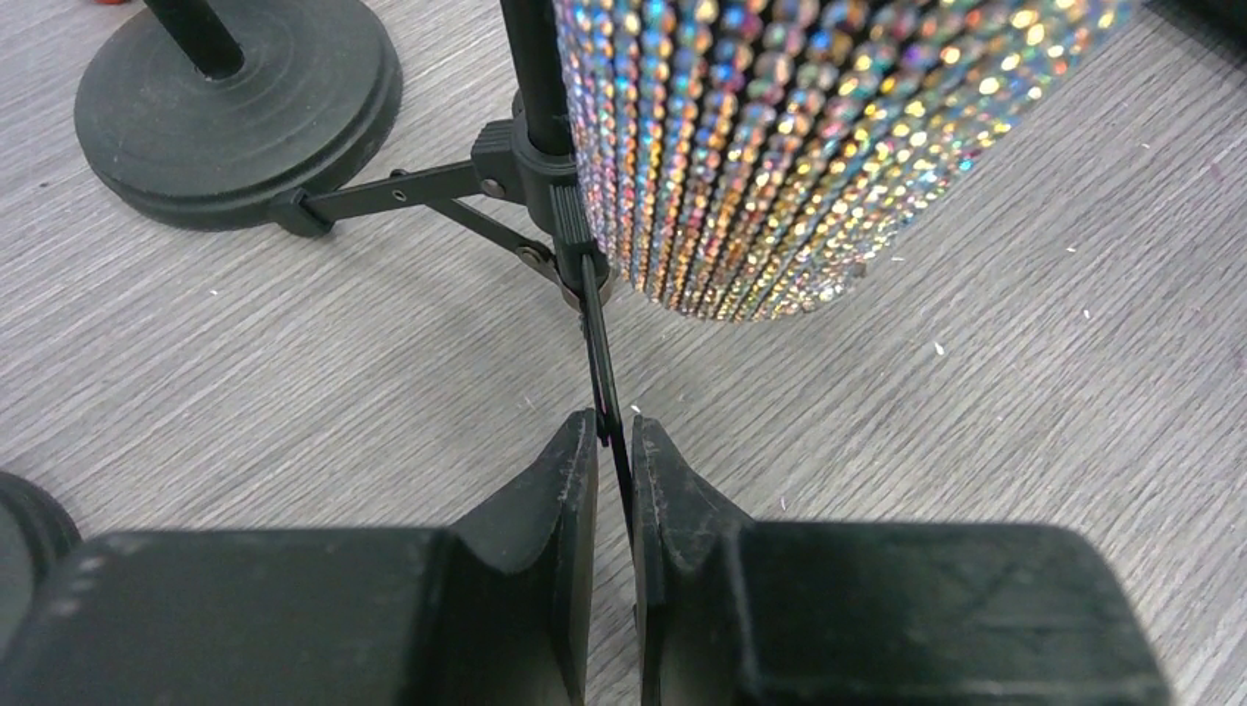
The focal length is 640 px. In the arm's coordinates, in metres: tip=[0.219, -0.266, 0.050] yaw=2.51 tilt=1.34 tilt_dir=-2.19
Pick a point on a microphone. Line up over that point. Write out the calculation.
Microphone: pixel (781, 118)
Where the gripper would land: (609, 433)
Error right in the picture ≈ 0.020 m
Error up in the picture ≈ -0.007 m (measured parallel to the ground, though from here the point appears above the landing spot)
Picture right, in the arm's axes = (cos(yaw), sin(yaw)) = (cos(2.51), sin(2.51)) = (-0.807, 0.590)
Picture up, in the arm's axes = (-sin(yaw), cos(yaw)) = (-0.590, -0.807)
Move = error right × picture right + error up × picture up = 0.020 × (-0.807, 0.590) + (-0.007) × (-0.590, -0.807) = (-0.012, 0.017) m
New position = tip + move = (0.219, -0.266) + (-0.012, 0.017) = (0.207, -0.249) m
Length of the move = √((-0.012)² + 0.017²) = 0.021 m
Lined up already (within 0.02 m)? 0.021 ≥ 0.02, so no
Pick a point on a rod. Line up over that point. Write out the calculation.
Rod: pixel (213, 50)
Where the gripper would land: (609, 433)
Error right in the picture ≈ -0.133 m
Error up in the picture ≈ 0.132 m
Picture right, in the arm's axes = (cos(yaw), sin(yaw)) = (cos(2.51), sin(2.51)) = (-0.807, 0.590)
Picture up, in the arm's axes = (-sin(yaw), cos(yaw)) = (-0.590, -0.807)
Move = error right × picture right + error up × picture up = -0.133 × (-0.807, 0.590) + 0.132 × (-0.590, -0.807) = (0.029, -0.185) m
New position = tip + move = (0.219, -0.266) + (0.029, -0.185) = (0.248, -0.451) m
Length of the move = √(0.029² + (-0.185)²) = 0.187 m
Lined up already (within 0.02 m)? 0.187 ≥ 0.02, so no
